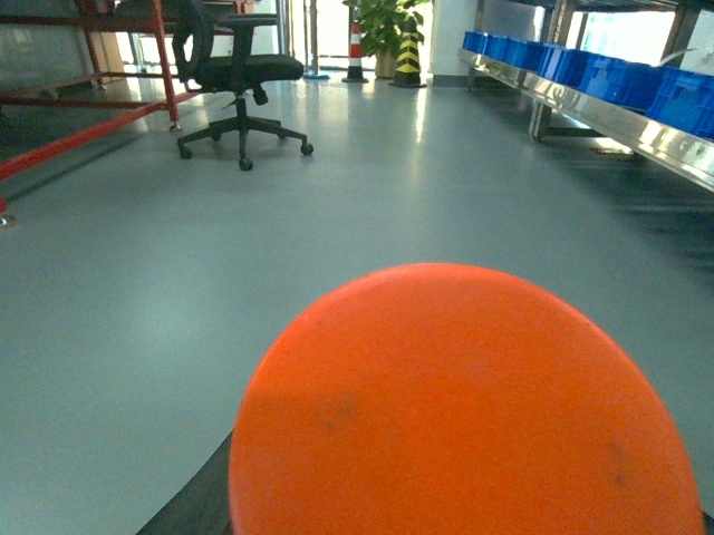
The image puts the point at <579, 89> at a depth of 6.2 feet.
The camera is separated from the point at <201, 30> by 6.2 feet.
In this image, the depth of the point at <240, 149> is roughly 6.8 feet.
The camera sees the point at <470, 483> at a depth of 0.2 feet.
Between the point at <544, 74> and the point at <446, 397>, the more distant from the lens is the point at <544, 74>.
